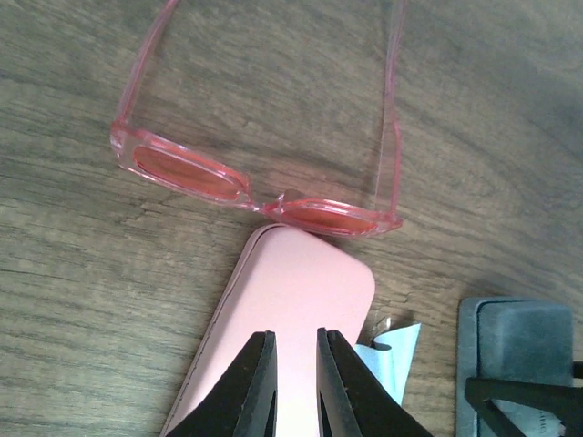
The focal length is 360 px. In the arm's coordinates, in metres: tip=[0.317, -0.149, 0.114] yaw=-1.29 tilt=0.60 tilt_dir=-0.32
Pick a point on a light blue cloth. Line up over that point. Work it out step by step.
Light blue cloth: pixel (389, 357)
Going straight down, the gripper lands at: (238, 305)
Error right in the image ≈ 0.088 m
Error up in the image ≈ -0.037 m
Image right, in the arm's axes = (cos(yaw), sin(yaw)) = (cos(-1.29), sin(-1.29)) = (0.277, -0.961)
Image up, in the arm's axes = (-sin(yaw), cos(yaw)) = (0.961, 0.277)
Move = error right × image right + error up × image up = 0.088 × (0.277, -0.961) + (-0.037) × (0.961, 0.277) = (-0.011, -0.095) m
New position = tip + move = (0.317, -0.149) + (-0.011, -0.095) = (0.306, -0.244) m
Distance to move = √((-0.011)² + (-0.095)²) = 0.096 m
Lined up already (within 0.02 m)? 0.096 ≥ 0.02, so no
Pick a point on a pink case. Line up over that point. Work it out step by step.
Pink case: pixel (294, 286)
Going straight down, the gripper lands at: (238, 305)
Error right in the image ≈ 0.027 m
Error up in the image ≈ 0.008 m
Image right, in the arm's axes = (cos(yaw), sin(yaw)) = (cos(-1.29), sin(-1.29)) = (0.277, -0.961)
Image up, in the arm's axes = (-sin(yaw), cos(yaw)) = (0.961, 0.277)
Move = error right × image right + error up × image up = 0.027 × (0.277, -0.961) + 0.008 × (0.961, 0.277) = (0.015, -0.024) m
New position = tip + move = (0.317, -0.149) + (0.015, -0.024) = (0.332, -0.173) m
Distance to move = √(0.015² + (-0.024)²) = 0.028 m
Lined up already (within 0.02 m)? 0.028 ≥ 0.02, so no
